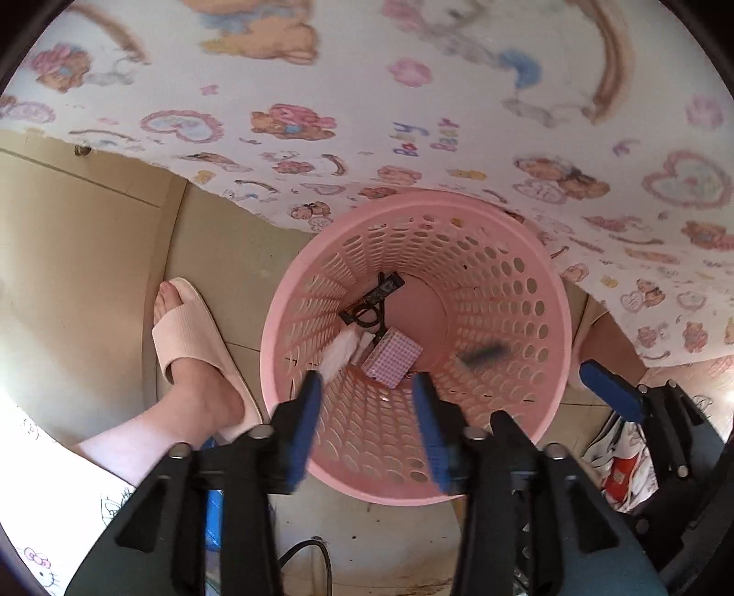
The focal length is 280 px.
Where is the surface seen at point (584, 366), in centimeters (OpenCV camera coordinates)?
(13.7, 3.8, 13.5)

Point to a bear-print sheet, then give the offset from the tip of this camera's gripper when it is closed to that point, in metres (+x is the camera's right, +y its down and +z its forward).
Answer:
(367,92), offset (0.001, -0.088, -0.075)

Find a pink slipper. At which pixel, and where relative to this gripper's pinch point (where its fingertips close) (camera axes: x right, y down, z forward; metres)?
(192,339), offset (-0.231, 0.010, 0.196)

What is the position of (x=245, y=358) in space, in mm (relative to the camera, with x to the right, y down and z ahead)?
(-178, 78, 389)

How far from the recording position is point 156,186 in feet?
0.928

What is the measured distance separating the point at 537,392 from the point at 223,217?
0.451 meters

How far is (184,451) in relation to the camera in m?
0.065

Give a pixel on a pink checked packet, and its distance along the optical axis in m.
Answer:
[394, 358], 0.367 m

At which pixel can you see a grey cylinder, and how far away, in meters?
[482,353], 0.309 meters

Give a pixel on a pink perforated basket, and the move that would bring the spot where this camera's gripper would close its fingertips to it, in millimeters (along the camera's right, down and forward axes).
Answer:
(564, 321), offset (158, -23, 52)

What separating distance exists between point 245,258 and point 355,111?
13.93 inches

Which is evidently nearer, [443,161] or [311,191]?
[443,161]

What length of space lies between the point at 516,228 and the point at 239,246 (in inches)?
13.93

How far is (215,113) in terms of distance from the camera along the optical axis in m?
0.067

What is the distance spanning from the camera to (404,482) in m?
0.207

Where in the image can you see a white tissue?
(341, 353)

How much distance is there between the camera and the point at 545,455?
0.063 meters

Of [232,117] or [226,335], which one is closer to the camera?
[232,117]

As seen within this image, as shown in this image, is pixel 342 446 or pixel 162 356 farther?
pixel 162 356

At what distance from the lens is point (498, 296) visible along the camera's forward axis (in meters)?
0.260

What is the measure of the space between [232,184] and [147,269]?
0.271 metres

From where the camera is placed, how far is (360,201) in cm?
20.7

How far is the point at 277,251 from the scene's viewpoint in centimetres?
37.8
